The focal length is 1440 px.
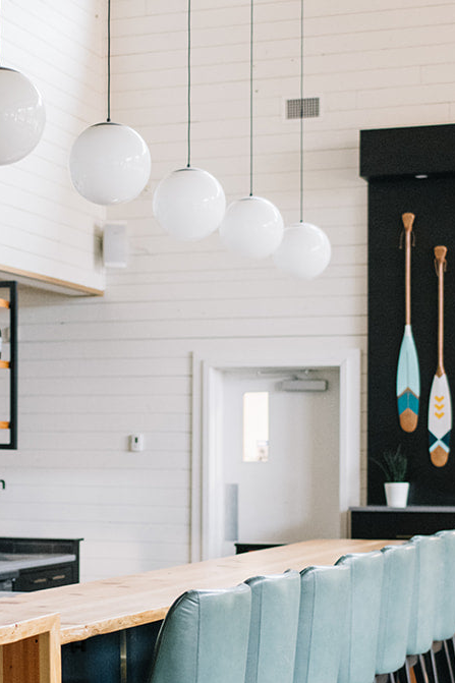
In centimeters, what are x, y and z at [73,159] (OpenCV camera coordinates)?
(-51, -59, 480)

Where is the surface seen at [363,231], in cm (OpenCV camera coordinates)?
(82, -66, 893)

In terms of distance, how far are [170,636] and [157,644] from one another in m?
0.05

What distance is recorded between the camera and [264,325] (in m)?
9.05

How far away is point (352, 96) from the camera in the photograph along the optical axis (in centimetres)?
901

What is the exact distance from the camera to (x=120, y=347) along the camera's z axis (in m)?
9.37

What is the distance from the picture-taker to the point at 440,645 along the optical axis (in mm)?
6817

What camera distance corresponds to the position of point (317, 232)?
685cm

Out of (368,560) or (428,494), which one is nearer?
(368,560)

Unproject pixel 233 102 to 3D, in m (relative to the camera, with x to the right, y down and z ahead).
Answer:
(0.03, -1.48, 9.24)

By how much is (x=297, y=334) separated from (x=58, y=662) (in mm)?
5997

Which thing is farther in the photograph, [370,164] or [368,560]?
[370,164]

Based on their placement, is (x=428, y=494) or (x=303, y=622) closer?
(x=303, y=622)

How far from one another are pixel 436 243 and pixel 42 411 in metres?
2.77

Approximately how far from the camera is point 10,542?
7549 mm

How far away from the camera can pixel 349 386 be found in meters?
8.87

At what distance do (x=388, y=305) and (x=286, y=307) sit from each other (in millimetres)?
646

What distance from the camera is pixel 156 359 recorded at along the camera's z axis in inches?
366

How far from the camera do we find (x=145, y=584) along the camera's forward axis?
14.7ft

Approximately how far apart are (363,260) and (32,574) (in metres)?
3.13

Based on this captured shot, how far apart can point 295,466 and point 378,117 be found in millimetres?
2189
